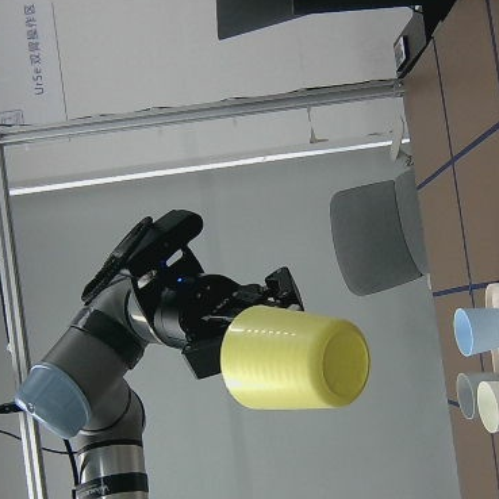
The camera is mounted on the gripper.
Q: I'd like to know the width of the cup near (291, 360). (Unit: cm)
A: ~8.0 cm
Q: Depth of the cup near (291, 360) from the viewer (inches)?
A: ~19.6 in
